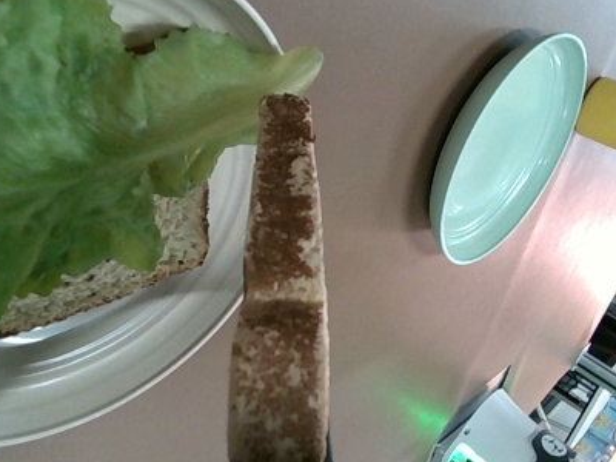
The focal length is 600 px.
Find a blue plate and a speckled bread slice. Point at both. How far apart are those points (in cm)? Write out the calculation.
Blue plate: pixel (505, 143), depth ≈ 50.8 cm
Speckled bread slice: pixel (281, 351), depth ≈ 12.2 cm
Gap in the image plane ≈ 18.6 cm
Depth gap = 50.8 - 12.2 = 38.6 cm
Straight-line distance = √(gap in the image plane² + depth gap²) = √(18.6² + 38.6²) = 42.8 cm
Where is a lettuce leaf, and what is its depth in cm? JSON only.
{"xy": [6, 143], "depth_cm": 17.1}
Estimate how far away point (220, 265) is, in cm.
30.0
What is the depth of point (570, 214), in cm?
77.5
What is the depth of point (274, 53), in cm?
24.2
